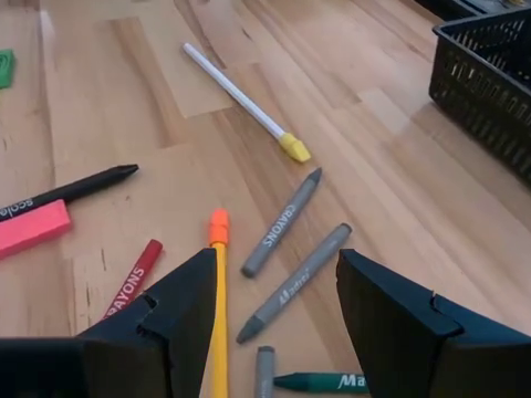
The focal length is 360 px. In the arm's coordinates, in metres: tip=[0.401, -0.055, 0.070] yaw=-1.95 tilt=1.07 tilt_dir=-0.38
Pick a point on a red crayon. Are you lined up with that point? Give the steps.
Red crayon: at (131, 280)
Going straight down, the gripper lands at: (272, 345)
Error right in the picture ≈ -0.071 m
Error up in the picture ≈ 0.032 m
Picture right, in the arm's axes = (cos(yaw), sin(yaw)) = (cos(-1.95), sin(-1.95)) = (-0.370, -0.929)
Picture up, in the arm's axes = (-sin(yaw), cos(yaw)) = (0.929, -0.370)
Move = error right * picture right + error up * picture up = -0.071 * (-0.370, -0.929) + 0.032 * (0.929, -0.370) = (0.056, 0.054) m
Target = tip + move = (0.401, -0.055) + (0.056, 0.054) = (0.457, -0.001) m
Length of the move = sqrt(0.056^2 + 0.054^2) = 0.078 m
Lined up (within 0.02 m)? 0.078 >= 0.02, so no
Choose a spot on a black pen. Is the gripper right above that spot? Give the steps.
Black pen: at (13, 212)
Going straight down, the gripper lands at: (272, 345)
Error right in the picture ≈ -0.144 m
Error up in the picture ≈ 0.071 m
Picture right, in the arm's axes = (cos(yaw), sin(yaw)) = (cos(-1.95), sin(-1.95)) = (-0.370, -0.929)
Picture up, in the arm's axes = (-sin(yaw), cos(yaw)) = (0.929, -0.370)
Move = error right * picture right + error up * picture up = -0.144 * (-0.370, -0.929) + 0.071 * (0.929, -0.370) = (0.119, 0.108) m
Target = tip + move = (0.401, -0.055) + (0.119, 0.108) = (0.520, 0.053) m
Length of the move = sqrt(0.119^2 + 0.108^2) = 0.161 m
Lined up (within 0.02 m)? 0.161 >= 0.02, so no
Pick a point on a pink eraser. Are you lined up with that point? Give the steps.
Pink eraser: at (23, 231)
Going straight down, the gripper lands at: (272, 345)
Error right in the picture ≈ -0.135 m
Error up in the picture ≈ 0.058 m
Picture right, in the arm's axes = (cos(yaw), sin(yaw)) = (cos(-1.95), sin(-1.95)) = (-0.370, -0.929)
Picture up, in the arm's axes = (-sin(yaw), cos(yaw)) = (0.929, -0.370)
Move = error right * picture right + error up * picture up = -0.135 * (-0.370, -0.929) + 0.058 * (0.929, -0.370) = (0.104, 0.104) m
Target = tip + move = (0.401, -0.055) + (0.104, 0.104) = (0.505, 0.049) m
Length of the move = sqrt(0.104^2 + 0.104^2) = 0.147 m
Lined up (within 0.02 m)? 0.147 >= 0.02, so no
